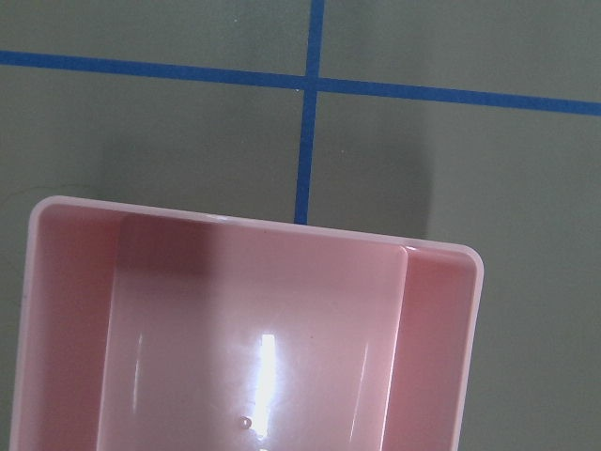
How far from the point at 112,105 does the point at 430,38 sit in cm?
24.5

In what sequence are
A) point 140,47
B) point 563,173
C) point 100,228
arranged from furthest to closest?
1. point 563,173
2. point 140,47
3. point 100,228

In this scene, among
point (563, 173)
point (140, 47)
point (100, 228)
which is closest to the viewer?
point (100, 228)

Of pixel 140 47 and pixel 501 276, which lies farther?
pixel 501 276

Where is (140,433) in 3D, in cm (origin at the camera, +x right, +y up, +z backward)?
(-12.5, -16.2, -33.5)

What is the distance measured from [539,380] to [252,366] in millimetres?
232

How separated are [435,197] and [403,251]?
49 millimetres

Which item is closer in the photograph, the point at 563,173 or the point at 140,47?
the point at 140,47

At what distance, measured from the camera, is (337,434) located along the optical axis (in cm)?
34.1

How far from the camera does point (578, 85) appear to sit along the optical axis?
33.8 cm

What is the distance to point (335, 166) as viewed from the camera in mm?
333

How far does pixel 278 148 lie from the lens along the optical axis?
330 mm

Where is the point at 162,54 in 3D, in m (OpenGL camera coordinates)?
(-0.103, 0.126, -0.322)

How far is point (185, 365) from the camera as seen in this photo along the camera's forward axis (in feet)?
1.094

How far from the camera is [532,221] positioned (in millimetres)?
343

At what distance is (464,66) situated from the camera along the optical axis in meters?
0.333

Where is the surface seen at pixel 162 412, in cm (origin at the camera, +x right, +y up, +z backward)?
(-10.7, -14.6, -33.5)

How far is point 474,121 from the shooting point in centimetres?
33.6

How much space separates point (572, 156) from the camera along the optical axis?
1.120 feet

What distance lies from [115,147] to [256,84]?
0.115m

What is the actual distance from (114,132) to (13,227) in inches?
4.09

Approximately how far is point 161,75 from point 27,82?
0.323 ft
